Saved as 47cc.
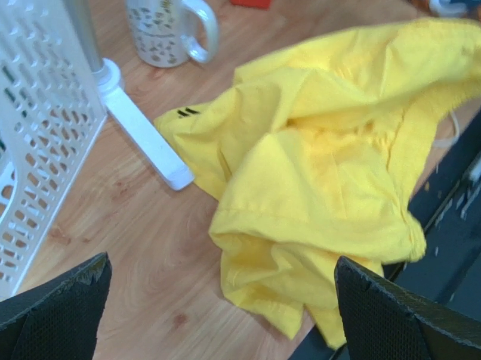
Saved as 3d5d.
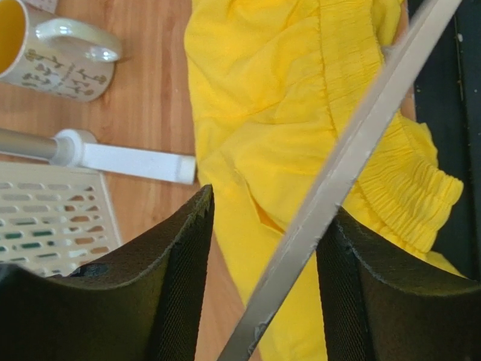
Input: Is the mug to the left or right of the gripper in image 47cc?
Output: left
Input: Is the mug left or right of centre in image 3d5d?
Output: left
